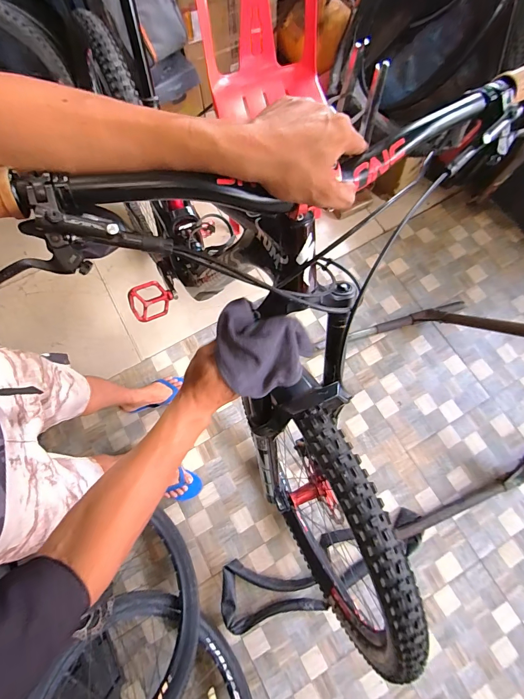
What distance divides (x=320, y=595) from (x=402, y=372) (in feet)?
2.70

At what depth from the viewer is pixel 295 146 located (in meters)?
0.28

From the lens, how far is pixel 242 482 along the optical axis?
3.926 ft

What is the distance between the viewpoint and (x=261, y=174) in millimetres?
286

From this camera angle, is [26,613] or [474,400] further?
[474,400]

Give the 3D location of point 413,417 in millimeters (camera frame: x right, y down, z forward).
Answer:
(570, 257, 1254)

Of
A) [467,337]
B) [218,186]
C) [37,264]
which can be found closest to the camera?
[37,264]

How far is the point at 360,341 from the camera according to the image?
4.433 feet

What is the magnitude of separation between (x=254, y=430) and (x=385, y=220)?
4.324 ft

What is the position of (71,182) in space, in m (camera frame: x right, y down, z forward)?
(-0.147, -0.129, 0.257)

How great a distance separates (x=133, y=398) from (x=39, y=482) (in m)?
0.58

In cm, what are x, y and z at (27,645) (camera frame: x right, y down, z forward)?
(-18.1, 22.8, 25.7)

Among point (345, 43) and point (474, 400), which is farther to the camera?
point (345, 43)

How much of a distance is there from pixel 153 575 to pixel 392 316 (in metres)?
1.28

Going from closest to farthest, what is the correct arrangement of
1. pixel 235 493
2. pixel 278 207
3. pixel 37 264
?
pixel 37 264
pixel 278 207
pixel 235 493

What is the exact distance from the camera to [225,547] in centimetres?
114.1

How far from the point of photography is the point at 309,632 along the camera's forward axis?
1.05m

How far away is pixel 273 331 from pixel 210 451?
0.93m

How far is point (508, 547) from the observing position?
1.11m

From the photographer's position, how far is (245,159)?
0.906 feet

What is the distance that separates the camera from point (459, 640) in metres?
1.05

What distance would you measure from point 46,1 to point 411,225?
1.67 metres

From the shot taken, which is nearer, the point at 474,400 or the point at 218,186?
the point at 218,186
